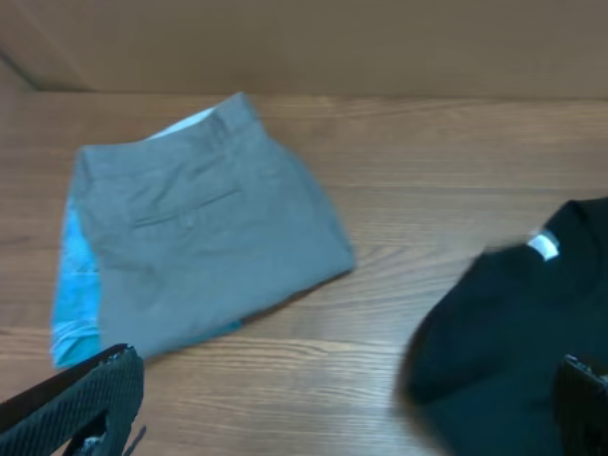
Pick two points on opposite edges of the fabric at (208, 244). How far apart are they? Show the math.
Actual span ≈ 23.2 cm
Opposite edges: (171, 135), (234, 320)
Span in the image = √((234 − 171)² + (320 − 135)²) = 195 px
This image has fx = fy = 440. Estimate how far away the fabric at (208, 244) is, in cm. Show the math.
Depth = focal length × actual span ÷ span in the image = 440 × 23.2 ÷ 195 = 52.3 cm
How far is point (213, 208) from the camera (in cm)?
49.9
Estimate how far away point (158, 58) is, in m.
0.62
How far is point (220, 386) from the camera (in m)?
0.49
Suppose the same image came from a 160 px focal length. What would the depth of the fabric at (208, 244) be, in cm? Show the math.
Depth = focal length × actual span ÷ span in the image = 160 × 23.2 ÷ 195 = 19.0 cm
